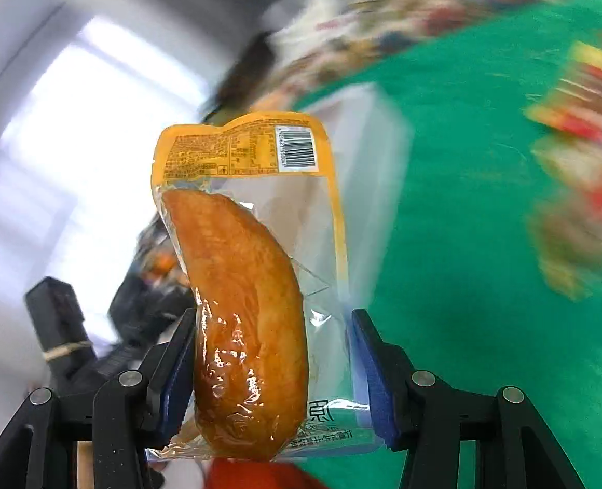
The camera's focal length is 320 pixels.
Give me the depth of the meat snack at (246, 295). In centimeters, please. -> 10
Give me the depth of the green cloth at (459, 200). In centimeters, please. -> 34
Give me the depth of point (109, 238). In centimeters, please. -> 255
Give me the depth of point (117, 395). In centimeters, please. -> 6
Give me the depth of point (7, 164). In centimeters, please. -> 192
Give me the depth of point (127, 216). In centimeters, please. -> 262
I'm wondering how far point (117, 395) is from the meat snack at (246, 295). In centimeters, please. -> 5
I need to know: is point (57, 126) over 440 cm from the camera? (Y/N) -> N
